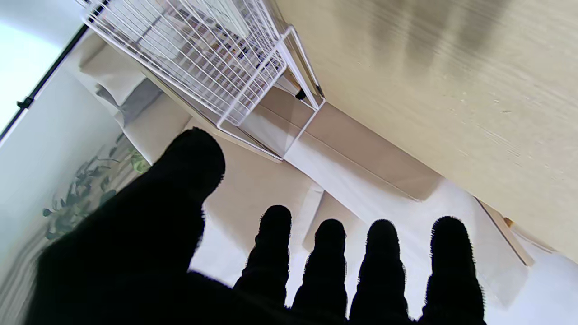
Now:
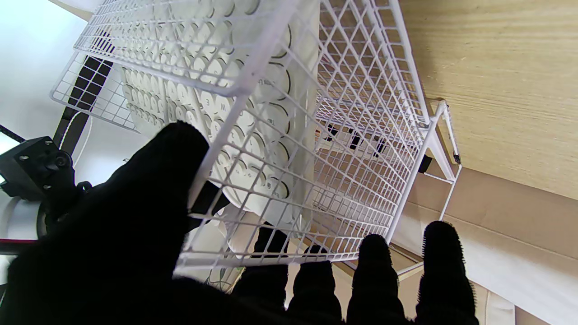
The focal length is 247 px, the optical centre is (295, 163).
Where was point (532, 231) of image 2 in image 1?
[349, 149]
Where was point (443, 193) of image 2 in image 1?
[307, 117]
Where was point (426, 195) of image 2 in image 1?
[298, 116]
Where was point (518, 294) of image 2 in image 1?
[328, 184]
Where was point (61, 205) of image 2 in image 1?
out of view
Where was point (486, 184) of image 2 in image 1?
[335, 116]
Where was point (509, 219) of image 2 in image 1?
[340, 140]
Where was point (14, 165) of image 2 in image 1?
out of view
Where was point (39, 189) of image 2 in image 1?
out of view
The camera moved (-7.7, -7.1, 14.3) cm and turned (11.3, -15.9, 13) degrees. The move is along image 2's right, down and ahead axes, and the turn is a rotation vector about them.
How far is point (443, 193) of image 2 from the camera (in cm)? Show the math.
Same point in image 1: (307, 117)
Lens distortion: small
Corrected for the turn = (307, 117) rotated by (-11.3, 15.9, -13) degrees = (372, 156)
Disparity in x = 372 - 443 = -71 px
Pixels from centre = 372 - 295 = 77 px
Depth = (focal length · move right - pixels from centre · move ahead) / disparity = (247 · (-7.7) - 77 · 14.3) / (-71) = (-1901.9 - 1101.1) / (-71) = -3003 / (-71) = 42.3 cm
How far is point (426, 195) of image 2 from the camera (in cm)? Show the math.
Same point in image 1: (298, 116)
Lens distortion: small
Corrected for the turn = (298, 116) rotated by (-11.3, 15.9, -13) degrees = (362, 157)
Disparity in x = 362 - 426 = -64 px
Pixels from centre = 362 - 295 = 67 px
Depth = (focal length · move right - pixels from centre · move ahead) / disparity = (247 · (-7.7) - 67 · 14.3) / (-64) = (-1901.9 - 958.1) / (-64) = -2860 / (-64) = 44.7 cm
